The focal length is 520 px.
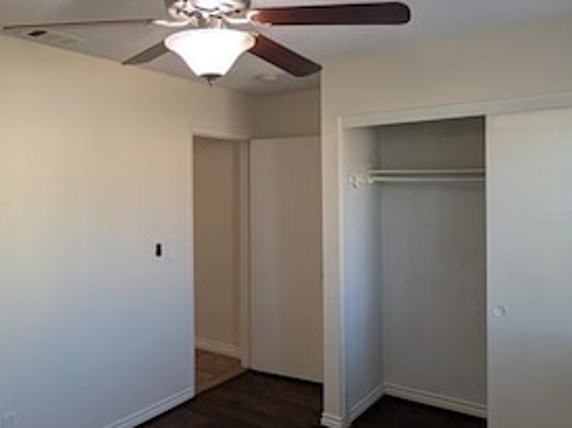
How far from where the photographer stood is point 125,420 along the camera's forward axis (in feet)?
11.2

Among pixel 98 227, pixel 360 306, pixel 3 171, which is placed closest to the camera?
pixel 3 171

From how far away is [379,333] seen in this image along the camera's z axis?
13.6ft

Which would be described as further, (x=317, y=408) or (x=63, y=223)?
(x=317, y=408)

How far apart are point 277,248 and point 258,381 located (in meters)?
1.14

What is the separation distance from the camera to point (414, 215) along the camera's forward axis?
3985 mm

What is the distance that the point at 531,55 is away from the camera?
287 centimetres

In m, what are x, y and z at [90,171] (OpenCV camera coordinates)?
(-1.26, -0.27, 3.16)

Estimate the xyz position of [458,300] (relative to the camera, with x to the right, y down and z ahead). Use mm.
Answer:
(1179, 606, 3873)

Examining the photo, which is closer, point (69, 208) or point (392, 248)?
point (69, 208)

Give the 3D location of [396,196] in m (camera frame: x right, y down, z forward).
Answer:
(0.79, -0.14, 4.04)

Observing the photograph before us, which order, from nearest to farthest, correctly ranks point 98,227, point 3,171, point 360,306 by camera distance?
1. point 3,171
2. point 98,227
3. point 360,306

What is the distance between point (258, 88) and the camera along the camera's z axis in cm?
431

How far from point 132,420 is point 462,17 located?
3167mm

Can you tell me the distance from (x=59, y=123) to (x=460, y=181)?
8.87 feet

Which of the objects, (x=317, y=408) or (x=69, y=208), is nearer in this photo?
(x=69, y=208)

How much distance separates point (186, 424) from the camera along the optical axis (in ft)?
11.7

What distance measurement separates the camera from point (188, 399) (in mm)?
3928

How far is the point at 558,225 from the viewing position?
9.38ft

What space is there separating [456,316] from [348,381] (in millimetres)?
917

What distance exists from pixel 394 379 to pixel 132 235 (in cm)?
228

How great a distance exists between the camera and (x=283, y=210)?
4451 millimetres

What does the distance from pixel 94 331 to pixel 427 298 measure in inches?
93.5
